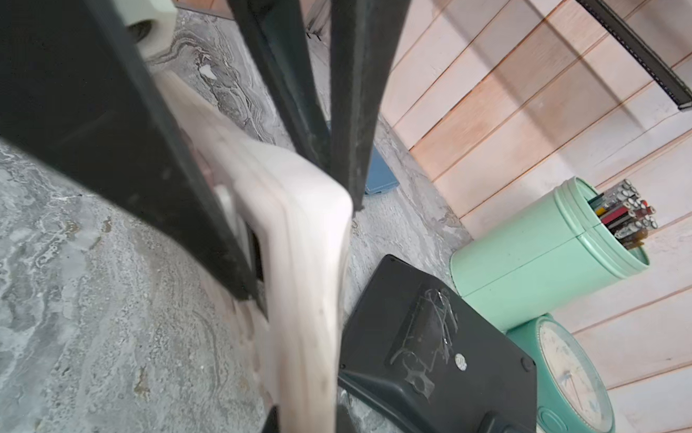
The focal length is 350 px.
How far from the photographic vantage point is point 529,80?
53.5 centimetres

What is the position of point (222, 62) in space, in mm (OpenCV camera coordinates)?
(-144, -165, 394)

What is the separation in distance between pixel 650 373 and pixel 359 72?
0.62 meters

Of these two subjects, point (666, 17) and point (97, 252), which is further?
point (666, 17)

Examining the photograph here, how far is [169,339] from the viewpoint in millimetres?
204

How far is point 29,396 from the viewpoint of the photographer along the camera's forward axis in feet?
0.49

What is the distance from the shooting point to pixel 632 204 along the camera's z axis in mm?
347

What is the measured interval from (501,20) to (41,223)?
59.9cm

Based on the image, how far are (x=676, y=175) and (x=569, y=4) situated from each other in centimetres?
23.8

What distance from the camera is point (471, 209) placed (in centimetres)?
60.2

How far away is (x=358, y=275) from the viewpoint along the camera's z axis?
34.3 centimetres

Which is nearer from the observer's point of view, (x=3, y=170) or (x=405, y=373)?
(x=3, y=170)

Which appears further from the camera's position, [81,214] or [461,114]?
[461,114]

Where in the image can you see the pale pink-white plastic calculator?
(307,264)

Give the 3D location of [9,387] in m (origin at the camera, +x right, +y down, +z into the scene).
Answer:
(-0.157, 0.075, 0.148)

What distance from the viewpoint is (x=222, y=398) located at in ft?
0.68

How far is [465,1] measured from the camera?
0.56 meters

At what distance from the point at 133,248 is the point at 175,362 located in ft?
0.25
